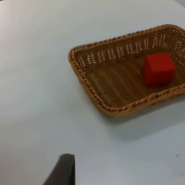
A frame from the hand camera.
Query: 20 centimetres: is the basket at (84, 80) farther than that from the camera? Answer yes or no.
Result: Yes.
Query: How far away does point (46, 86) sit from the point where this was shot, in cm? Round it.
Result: 57 centimetres.
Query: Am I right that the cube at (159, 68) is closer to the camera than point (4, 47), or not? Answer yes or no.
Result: Yes.
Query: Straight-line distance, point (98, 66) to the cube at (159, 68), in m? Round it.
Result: 0.14 metres.
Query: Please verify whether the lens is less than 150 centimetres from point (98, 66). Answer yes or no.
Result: Yes.
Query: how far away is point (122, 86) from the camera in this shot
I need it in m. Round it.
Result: 0.56 metres.
